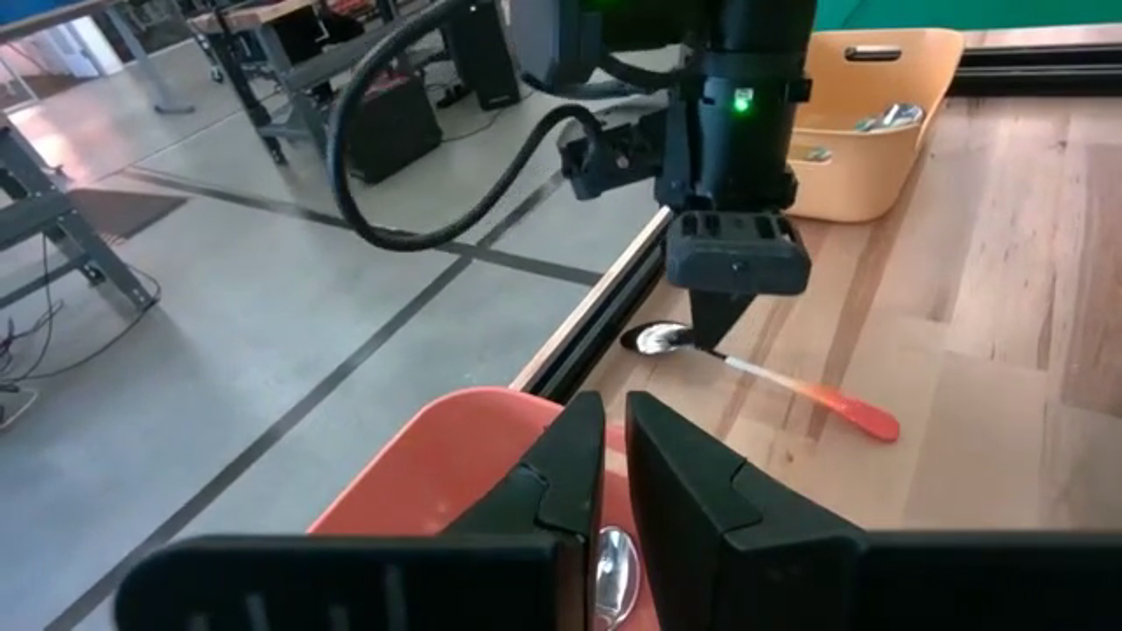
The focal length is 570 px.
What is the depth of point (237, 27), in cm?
274.2
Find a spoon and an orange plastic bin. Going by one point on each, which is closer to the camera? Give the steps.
Spoon: at (656, 339), depth ≈ 36.4 cm
Orange plastic bin: at (458, 447), depth ≈ 26.7 cm
Comparison: 26.7 < 36.4
Closer: orange plastic bin
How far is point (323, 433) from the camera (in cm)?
160.2
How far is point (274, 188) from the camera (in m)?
3.140
